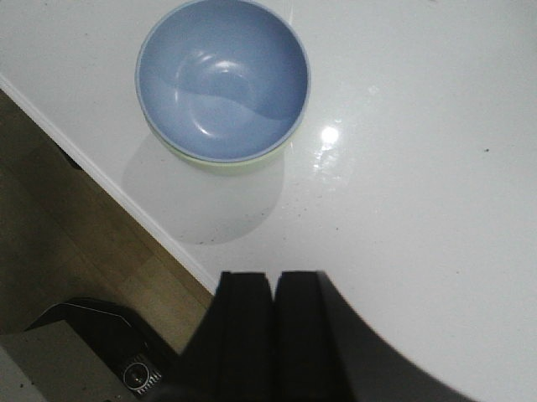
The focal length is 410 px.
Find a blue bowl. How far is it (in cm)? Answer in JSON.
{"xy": [222, 75], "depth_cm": 37.5}
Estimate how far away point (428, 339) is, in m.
0.324
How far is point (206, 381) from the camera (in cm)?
7.4
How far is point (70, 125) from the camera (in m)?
0.379
